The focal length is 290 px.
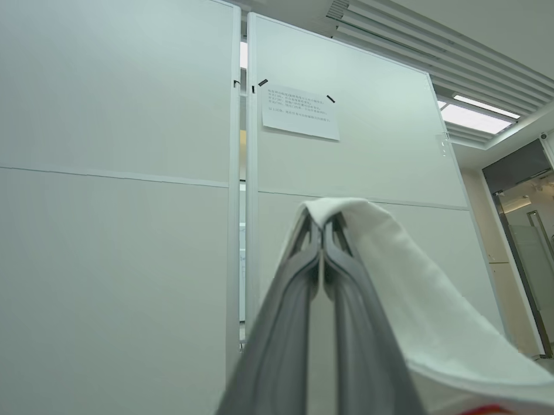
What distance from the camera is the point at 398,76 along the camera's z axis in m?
1.378

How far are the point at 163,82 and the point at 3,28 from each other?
43.2cm

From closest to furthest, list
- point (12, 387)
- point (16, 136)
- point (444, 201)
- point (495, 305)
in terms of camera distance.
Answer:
point (12, 387)
point (16, 136)
point (495, 305)
point (444, 201)

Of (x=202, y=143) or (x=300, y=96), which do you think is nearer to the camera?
(x=202, y=143)

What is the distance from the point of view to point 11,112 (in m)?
0.746

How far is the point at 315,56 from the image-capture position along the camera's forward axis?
1206 mm

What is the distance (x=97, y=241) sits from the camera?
2.362ft

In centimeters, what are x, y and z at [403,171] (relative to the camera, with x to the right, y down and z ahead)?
(54.3, -15.7, 116.2)

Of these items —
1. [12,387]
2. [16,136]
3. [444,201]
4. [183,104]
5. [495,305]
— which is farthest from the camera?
[444,201]

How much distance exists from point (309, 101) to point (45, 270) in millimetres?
951

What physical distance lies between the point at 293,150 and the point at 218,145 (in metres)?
0.257

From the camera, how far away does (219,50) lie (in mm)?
1037

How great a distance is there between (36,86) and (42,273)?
1.614ft

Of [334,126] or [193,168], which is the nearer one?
[193,168]

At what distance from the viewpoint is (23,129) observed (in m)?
0.742

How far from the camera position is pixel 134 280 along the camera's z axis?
719mm

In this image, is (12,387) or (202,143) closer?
(12,387)

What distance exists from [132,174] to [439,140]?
1.325 meters

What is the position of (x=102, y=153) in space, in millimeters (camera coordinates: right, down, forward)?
(-453, -143, 787)

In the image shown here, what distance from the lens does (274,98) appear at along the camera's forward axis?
3.454 feet

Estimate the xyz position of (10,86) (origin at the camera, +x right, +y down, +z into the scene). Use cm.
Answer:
(-68.1, -30.9, 76.4)

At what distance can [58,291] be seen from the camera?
0.662 m

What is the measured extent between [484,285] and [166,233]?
121.7cm
